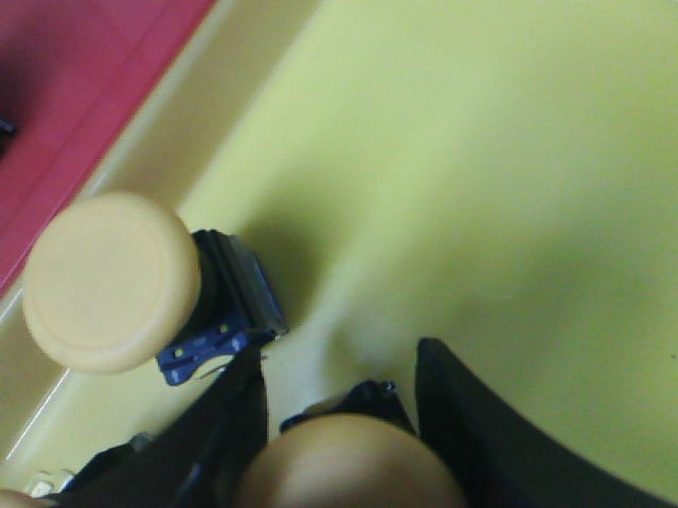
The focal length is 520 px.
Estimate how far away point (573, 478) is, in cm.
6.4
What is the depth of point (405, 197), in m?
0.18
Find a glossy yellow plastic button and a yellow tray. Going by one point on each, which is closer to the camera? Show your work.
Glossy yellow plastic button: at (111, 274), depth ≈ 11.0 cm
Yellow tray: at (448, 169), depth ≈ 18.0 cm
Compare the depths: 11.0 < 18.0
Answer: glossy yellow plastic button
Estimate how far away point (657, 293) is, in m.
0.16
